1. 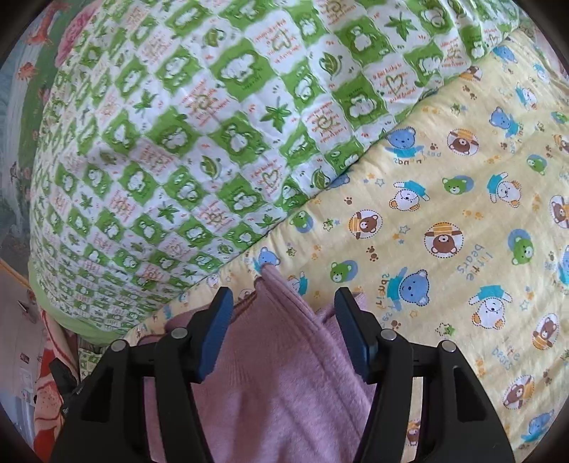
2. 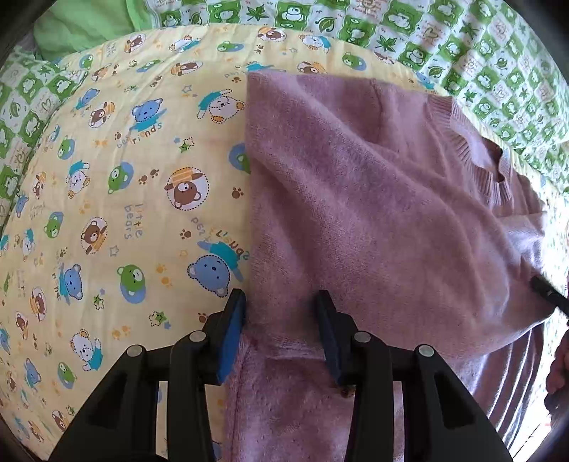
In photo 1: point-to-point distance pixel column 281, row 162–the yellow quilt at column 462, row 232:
17 cm
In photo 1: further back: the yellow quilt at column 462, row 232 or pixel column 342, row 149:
pixel column 342, row 149
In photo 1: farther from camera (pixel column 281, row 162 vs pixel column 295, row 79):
pixel column 281, row 162
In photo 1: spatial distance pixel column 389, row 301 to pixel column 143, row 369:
16 cm
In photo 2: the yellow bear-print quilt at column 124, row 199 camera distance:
13 cm
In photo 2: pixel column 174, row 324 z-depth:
12 cm
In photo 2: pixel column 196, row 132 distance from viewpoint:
14 cm
